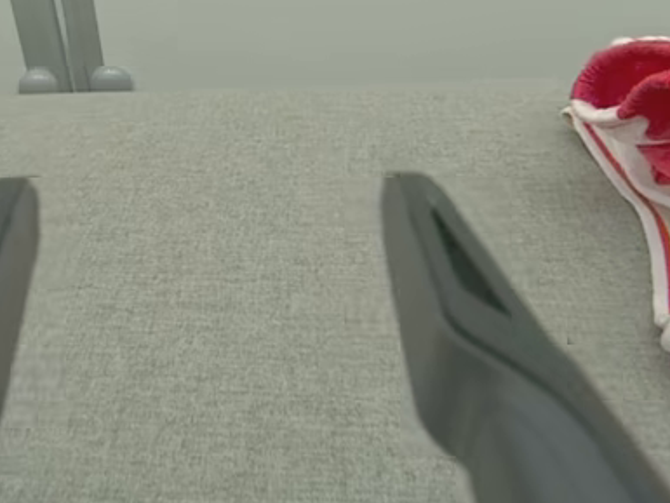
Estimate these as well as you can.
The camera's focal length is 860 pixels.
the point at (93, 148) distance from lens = 15.4 in.
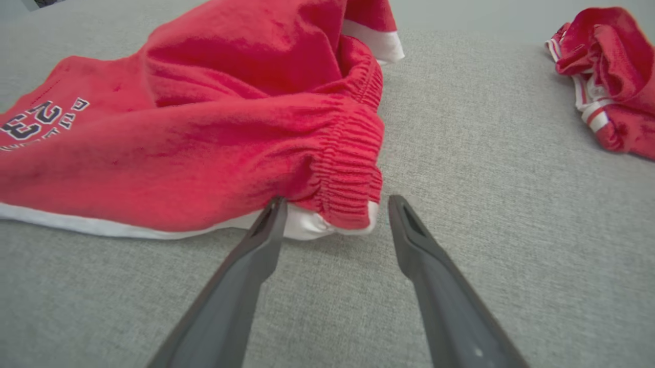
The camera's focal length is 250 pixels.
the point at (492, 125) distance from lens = 7.1 in.
